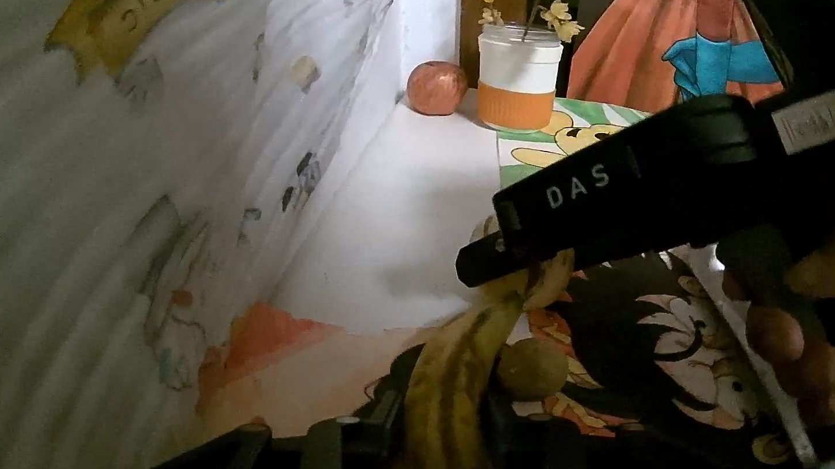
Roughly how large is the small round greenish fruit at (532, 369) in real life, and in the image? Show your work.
Actual size ≈ 2.6 cm
Edges: (522, 339), (543, 399)
Size in pixels = √((543 − 522)² + (399 − 339)²) = 64 px
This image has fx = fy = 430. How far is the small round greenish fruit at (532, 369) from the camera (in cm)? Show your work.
Depth = focal length × actual size / size in pixels = 430 × 2.6 / 64 = 17.5 cm
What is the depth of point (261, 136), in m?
0.15
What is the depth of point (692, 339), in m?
0.20
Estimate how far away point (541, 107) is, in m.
0.39
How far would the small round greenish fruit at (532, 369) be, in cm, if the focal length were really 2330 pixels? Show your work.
Depth = focal length × actual size / size in pixels = 2330 × 2.6 / 64 = 94.7 cm
